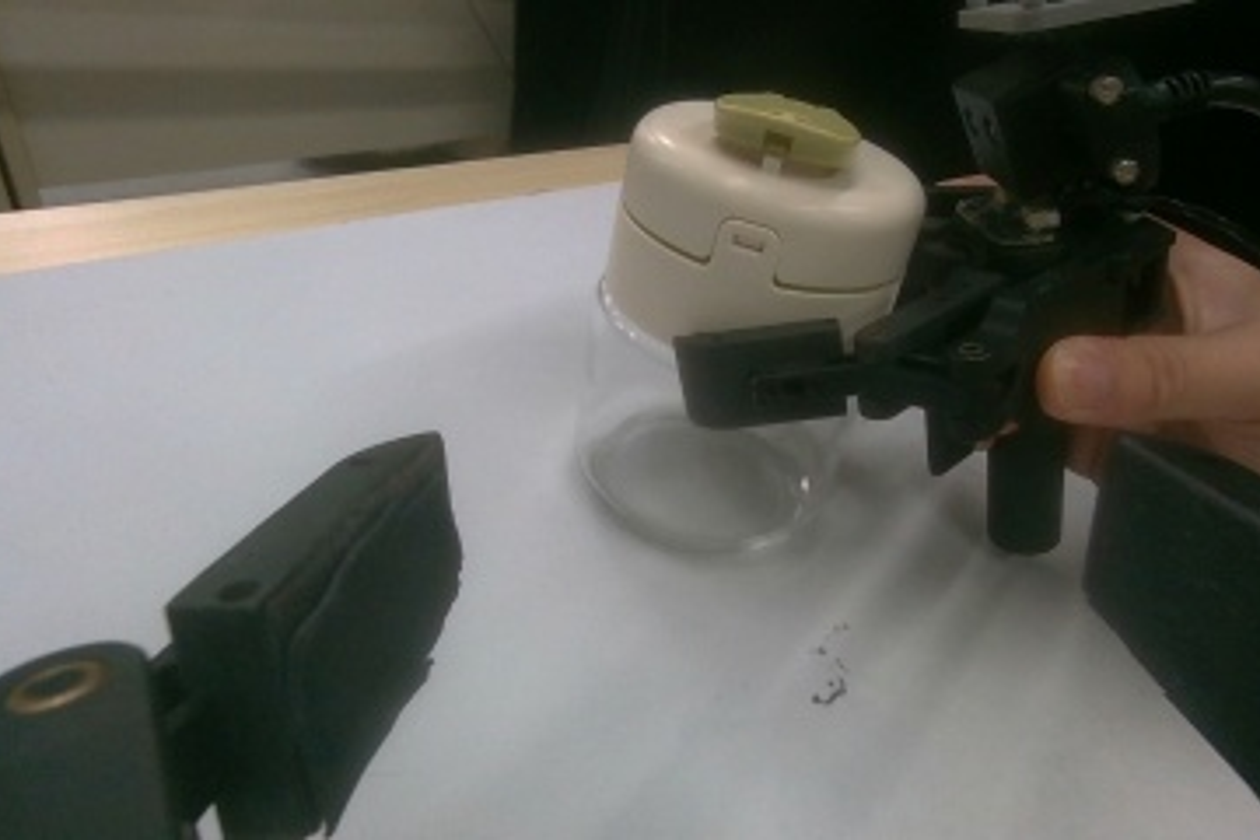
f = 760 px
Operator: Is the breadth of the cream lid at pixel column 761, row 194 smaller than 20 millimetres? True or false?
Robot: false
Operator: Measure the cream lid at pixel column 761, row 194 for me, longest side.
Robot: about 7.6 centimetres
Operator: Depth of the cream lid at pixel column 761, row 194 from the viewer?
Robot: about 16.8 centimetres
